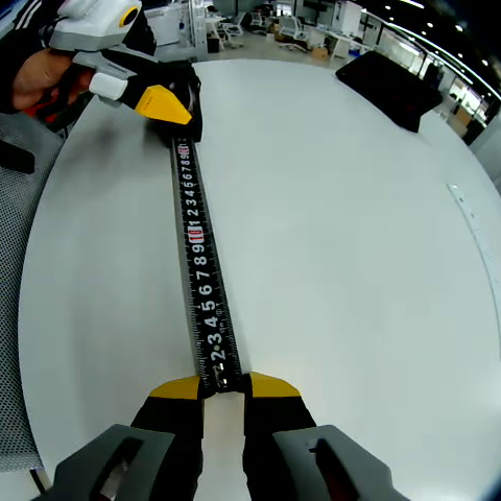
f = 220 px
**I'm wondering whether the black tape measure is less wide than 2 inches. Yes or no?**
yes

